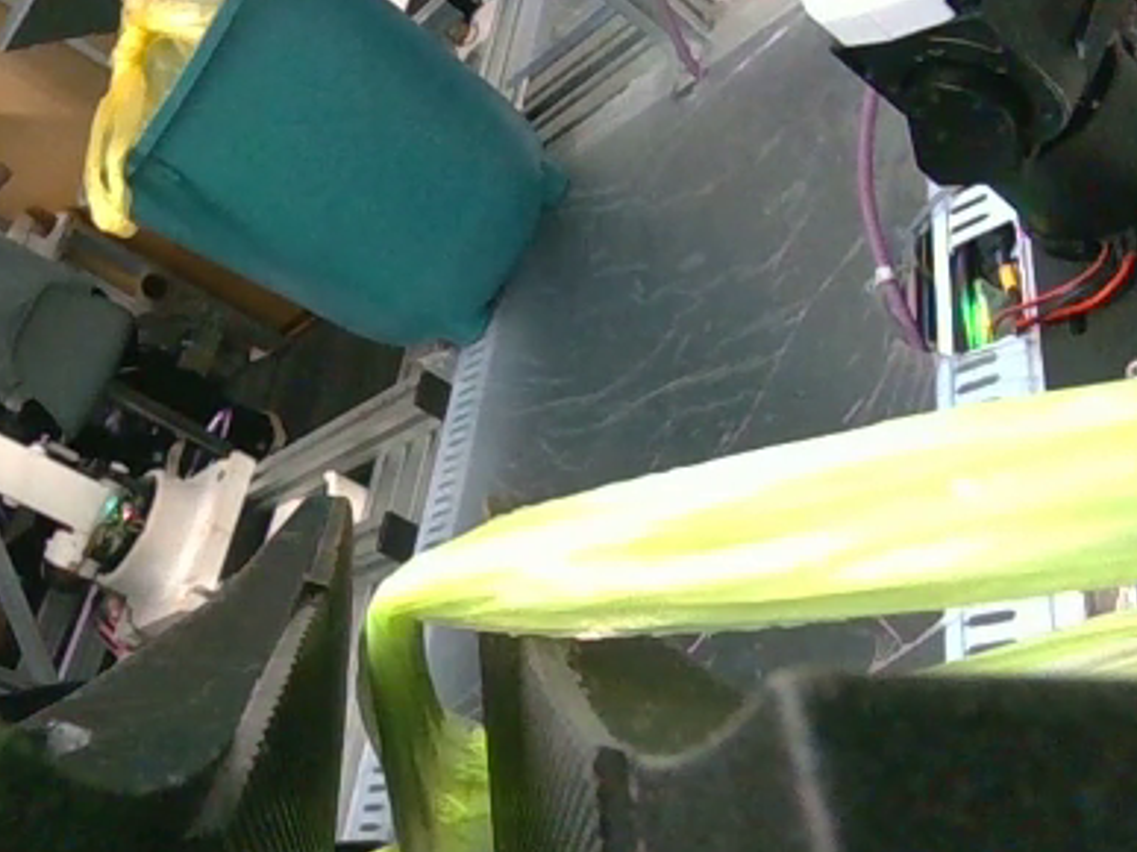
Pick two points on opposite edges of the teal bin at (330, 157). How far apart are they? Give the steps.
Actual span ≈ 20.5 cm
Edge pixels: (280, 292), (413, 26)
Span in pixels = √((413 − 280)² + (292 − 26)²) = 297 px
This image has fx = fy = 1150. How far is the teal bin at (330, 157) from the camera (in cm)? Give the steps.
Distance from the camera = focal length × actual span ÷ span in pixels = 1150 × 20.5 ÷ 297 = 79.4 cm
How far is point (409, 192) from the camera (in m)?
0.782
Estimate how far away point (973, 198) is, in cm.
51.4
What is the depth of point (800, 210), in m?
0.610
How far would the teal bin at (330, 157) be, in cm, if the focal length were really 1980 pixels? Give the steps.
Distance from the camera = focal length × actual span ÷ span in pixels = 1980 × 20.5 ÷ 297 = 136.7 cm
